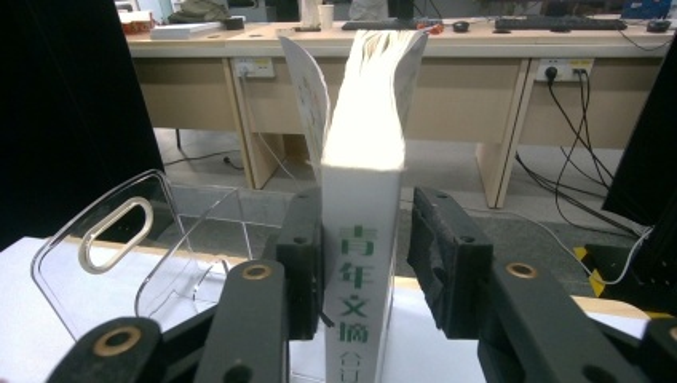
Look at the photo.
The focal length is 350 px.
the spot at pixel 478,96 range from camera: 132.5 cm
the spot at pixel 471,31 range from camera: 130.8 cm
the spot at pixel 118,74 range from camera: 118.8 cm
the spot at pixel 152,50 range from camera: 144.9 cm
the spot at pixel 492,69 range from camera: 126.0 cm
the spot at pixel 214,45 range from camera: 139.6 cm
